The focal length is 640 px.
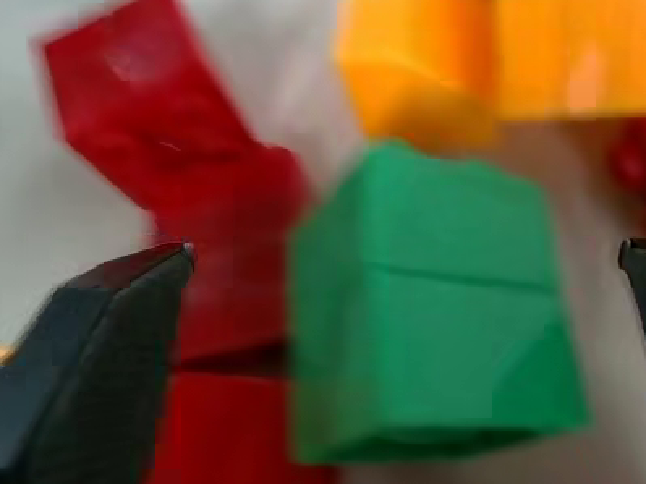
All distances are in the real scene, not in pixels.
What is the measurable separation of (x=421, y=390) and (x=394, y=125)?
0.188ft

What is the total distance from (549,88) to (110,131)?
0.08 metres

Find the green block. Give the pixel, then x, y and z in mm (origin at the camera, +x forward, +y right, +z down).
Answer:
(429, 309), at (88, 15, 9)

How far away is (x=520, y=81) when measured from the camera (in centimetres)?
10.6

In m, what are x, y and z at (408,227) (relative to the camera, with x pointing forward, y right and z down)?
(0.093, 0.013, -0.002)

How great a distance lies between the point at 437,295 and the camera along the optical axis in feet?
0.29

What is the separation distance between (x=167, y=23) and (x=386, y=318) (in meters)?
0.08

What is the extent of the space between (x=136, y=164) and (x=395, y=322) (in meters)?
0.07

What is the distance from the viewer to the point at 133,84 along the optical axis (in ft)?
0.41

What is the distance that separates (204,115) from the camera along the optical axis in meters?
0.13

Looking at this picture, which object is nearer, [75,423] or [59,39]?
[75,423]

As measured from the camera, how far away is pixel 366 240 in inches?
3.55

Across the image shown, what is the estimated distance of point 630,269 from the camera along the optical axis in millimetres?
88

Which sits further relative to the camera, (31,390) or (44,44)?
(44,44)

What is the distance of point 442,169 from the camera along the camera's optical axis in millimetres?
99

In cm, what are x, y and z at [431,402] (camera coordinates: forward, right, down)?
(8.2, 1.4, 2.0)

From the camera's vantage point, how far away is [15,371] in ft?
0.22
